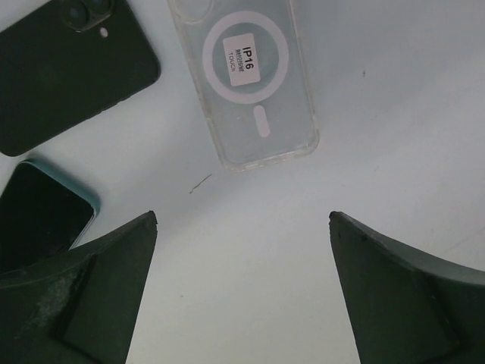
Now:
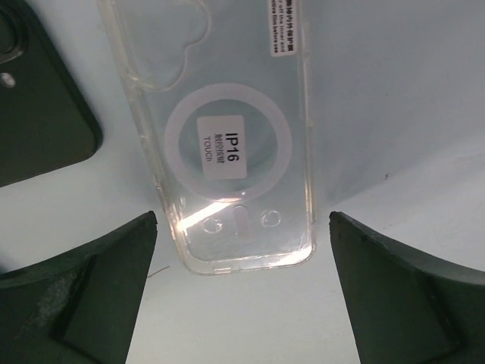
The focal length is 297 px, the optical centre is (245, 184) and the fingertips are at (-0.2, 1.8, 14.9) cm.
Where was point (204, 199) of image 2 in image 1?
[233, 102]
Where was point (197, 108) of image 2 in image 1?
[222, 33]
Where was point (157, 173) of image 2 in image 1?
[199, 88]
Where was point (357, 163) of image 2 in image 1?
[338, 63]
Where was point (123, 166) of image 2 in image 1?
[177, 85]
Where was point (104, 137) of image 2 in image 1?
[164, 64]
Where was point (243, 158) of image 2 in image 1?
[256, 65]
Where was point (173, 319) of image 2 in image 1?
[219, 222]
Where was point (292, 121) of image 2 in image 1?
[286, 34]
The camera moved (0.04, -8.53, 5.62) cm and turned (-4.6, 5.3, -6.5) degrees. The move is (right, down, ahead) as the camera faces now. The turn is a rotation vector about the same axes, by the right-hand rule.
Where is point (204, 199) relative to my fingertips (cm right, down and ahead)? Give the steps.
In image 1: (233, 102)
Lens distortion: small
Corrected for the turn = (233, 102) rotated by (4.6, -5.3, 6.5) degrees = (216, 73)
Parallax in y = 73 - 199 = -126 px
Pixels from centre = 73 - 184 = -111 px
Depth = (focal length * move down - pixels from centre * move ahead) / parallax = (297 * (-8.53) - (-111) * 5.62) / (-126) = (-2533.41 - (-623.82)) / (-126) = -1909.59 / (-126) = 15.2 cm
Right of the camera = (x - centre x) * depth / focal length = (204 - 245) * 15.2 / 297 = -2.1 cm
Down from the camera = (y - centre y) * depth / focal length = (199 - 184) * 15.2 / 297 = 0.8 cm
From the fingertips = (right, down, depth) - fingertips = (-2.1, 0.8, 15.2) - (-0.2, 1.8, 14.9) = (-1.9, -1.0, 0.3) cm
Between the fingers? maybe
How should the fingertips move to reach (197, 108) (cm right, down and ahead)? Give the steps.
In image 1: (222, 33)
Lens distortion: small
Corrected for the turn = (222, 33) rotated by (4.6, -5.3, 6.5) degrees = (212, -3)
Parallax in y = -3 - 108 = -111 px
Pixels from centre = -3 - 184 = -187 px
Depth = (focal length * move down - pixels from centre * move ahead) / parallax = (297 * (-8.53) - (-187) * 5.62) / (-111) = (-2533.41 - (-1050.94)) / (-111) = -1482.47 / (-111) = 13.4 cm
Right of the camera = (x - centre x) * depth / focal length = (197 - 245) * 13.4 / 297 = -2.2 cm
Down from the camera = (y - centre y) * depth / focal length = (108 - 184) * 13.4 / 297 = -3.4 cm
From the fingertips = (right, down, depth) - fingertips = (-2.2, -3.4, 13.4) - (-0.2, 1.8, 14.9) = (-2.0, -5.2, -1.5) cm
Between the fingers? no
